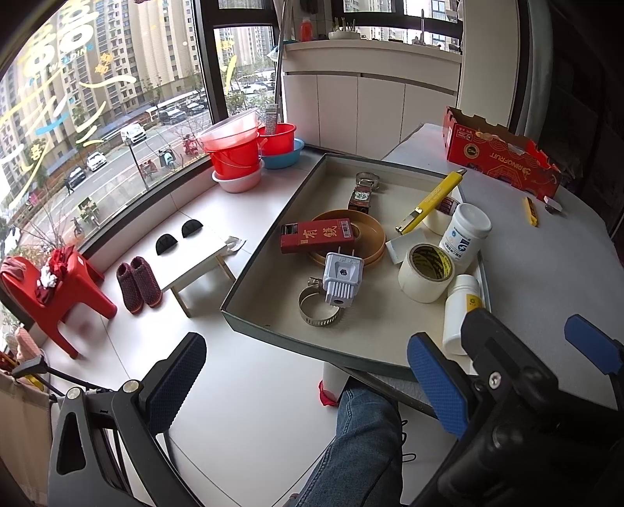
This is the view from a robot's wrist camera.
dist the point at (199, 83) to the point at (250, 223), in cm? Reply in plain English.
The vector from the point at (199, 83) to the point at (250, 223) has a length of 100.0 centimetres.
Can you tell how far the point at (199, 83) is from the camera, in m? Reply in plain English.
From where the picture was taken, the point at (199, 83) is about 1.049 metres away.
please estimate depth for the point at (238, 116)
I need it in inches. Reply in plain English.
Looking through the camera, the point at (238, 116) is about 43.5 inches away.
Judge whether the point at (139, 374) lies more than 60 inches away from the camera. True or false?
False
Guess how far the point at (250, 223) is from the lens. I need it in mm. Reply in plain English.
The camera sees the point at (250, 223) at a depth of 1155 millimetres.
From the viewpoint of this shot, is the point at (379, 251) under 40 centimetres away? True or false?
True
